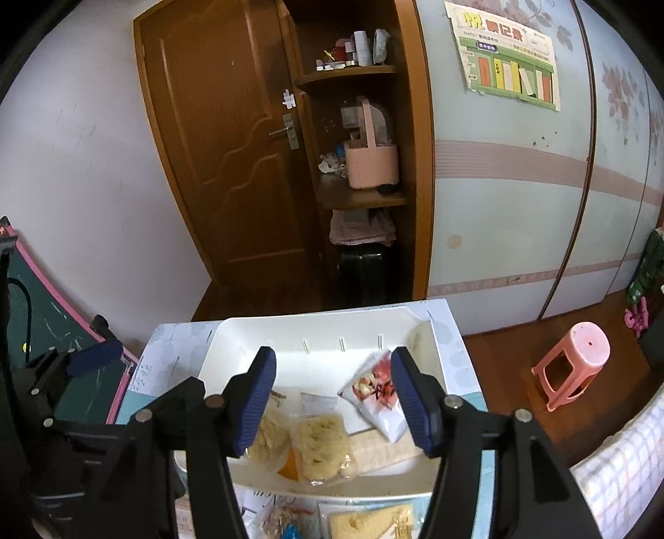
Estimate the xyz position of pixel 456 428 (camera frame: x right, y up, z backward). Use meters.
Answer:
(0.039, -0.045, -0.063)

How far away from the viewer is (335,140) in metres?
1.098

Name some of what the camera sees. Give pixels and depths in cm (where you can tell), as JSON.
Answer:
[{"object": "tray", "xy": [232, 331], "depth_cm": 37.7}, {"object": "pink stool", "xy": [573, 365]}, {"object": "yellow bag", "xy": [319, 439], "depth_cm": 25.4}]

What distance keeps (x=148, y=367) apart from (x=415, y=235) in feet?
2.629

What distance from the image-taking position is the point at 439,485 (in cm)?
4.6

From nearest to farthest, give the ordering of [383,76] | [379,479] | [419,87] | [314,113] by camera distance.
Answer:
[379,479] → [419,87] → [383,76] → [314,113]

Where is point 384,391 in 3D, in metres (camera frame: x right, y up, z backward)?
(0.062, -0.127, -0.283)

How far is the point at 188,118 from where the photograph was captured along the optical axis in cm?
98.4

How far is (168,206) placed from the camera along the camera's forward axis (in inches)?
47.73

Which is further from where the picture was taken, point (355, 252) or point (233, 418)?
point (355, 252)

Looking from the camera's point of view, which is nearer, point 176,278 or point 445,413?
point 445,413

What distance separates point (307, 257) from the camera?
1575mm

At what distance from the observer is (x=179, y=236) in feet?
4.344

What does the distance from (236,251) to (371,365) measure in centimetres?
139.9

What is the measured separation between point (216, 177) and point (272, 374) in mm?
1437

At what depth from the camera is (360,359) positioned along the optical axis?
384 millimetres

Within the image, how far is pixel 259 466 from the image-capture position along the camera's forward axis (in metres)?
0.262

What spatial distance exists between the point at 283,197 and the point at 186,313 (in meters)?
0.899
